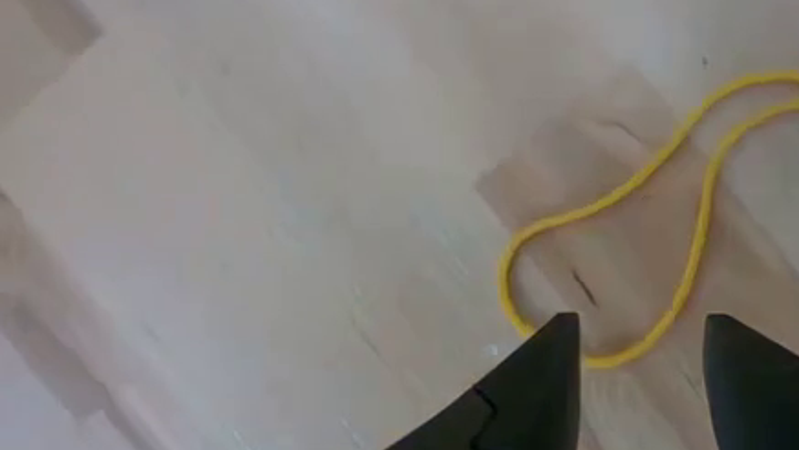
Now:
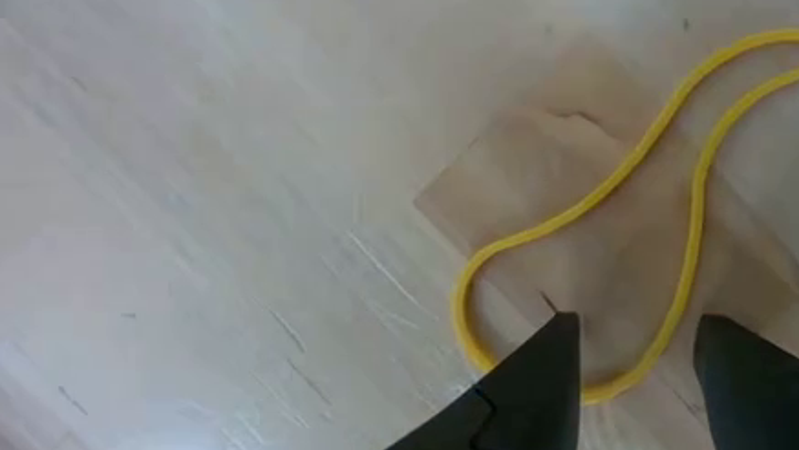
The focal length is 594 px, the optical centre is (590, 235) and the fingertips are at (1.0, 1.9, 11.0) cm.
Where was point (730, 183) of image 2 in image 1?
[732, 188]
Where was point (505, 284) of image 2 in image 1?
[542, 259]
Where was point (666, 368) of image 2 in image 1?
[670, 341]
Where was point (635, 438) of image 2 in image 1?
[639, 401]
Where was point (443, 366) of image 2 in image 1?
[486, 329]
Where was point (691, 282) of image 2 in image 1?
[696, 267]
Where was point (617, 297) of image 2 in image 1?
[633, 276]
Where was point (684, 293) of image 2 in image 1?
[689, 276]
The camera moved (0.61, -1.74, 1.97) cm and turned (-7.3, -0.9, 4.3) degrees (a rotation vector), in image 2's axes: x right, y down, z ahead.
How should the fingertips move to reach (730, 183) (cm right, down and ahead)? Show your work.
Same point in image 1: (732, 188)
Lens distortion: small
With the camera's turn undone = (732, 188) rotated by (7.3, 0.9, -4.3) degrees = (738, 99)
Parallax in y = 99 - 183 = -84 px
Pixels from centre = 99 - 235 = -136 px
Depth = (focal length * move down - pixels from centre * move ahead) / parallax = (594 * (-1.74) - (-136) * 1.97) / (-84) = (-1033.56 - (-267.92)) / (-84) = -765.64 / (-84) = 9.1 cm
Right of the camera = (x - centre x) * depth / focal length = (730 - 590) * 9.1 / 594 = 2.1 cm
Down from the camera = (y - centre y) * depth / focal length = (183 - 235) * 9.1 / 594 = -0.8 cm
From the fingertips = (right, down, depth) - fingertips = (2.1, -0.8, 9.1) - (1.0, 1.9, 11.0) = (1.1, -2.7, -1.9) cm
Is that point where the fingertips would close? no
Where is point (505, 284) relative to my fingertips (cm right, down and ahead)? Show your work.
Same point in image 1: (542, 259)
Lens distortion: small
With the camera's turn undone = (542, 259) rotated by (7.3, 0.9, -4.3) degrees = (550, 186)
Parallax in y = 186 - 284 = -98 px
Pixels from centre = 186 - 235 = -49 px
Depth = (focal length * move down - pixels from centre * move ahead) / parallax = (594 * (-1.74) - (-49) * 1.97) / (-98) = (-1033.56 - (-96.53)) / (-98) = -937.03 / (-98) = 9.6 cm
Right of the camera = (x - centre x) * depth / focal length = (505 - 590) * 9.6 / 594 = -1.4 cm
Down from the camera = (y - centre y) * depth / focal length = (284 - 235) * 9.6 / 594 = 0.8 cm
From the fingertips = (right, down, depth) - fingertips = (-1.4, 0.8, 9.6) - (1.0, 1.9, 11.0) = (-2.4, -1.1, -1.4) cm
Is that point where the fingertips would close? maybe
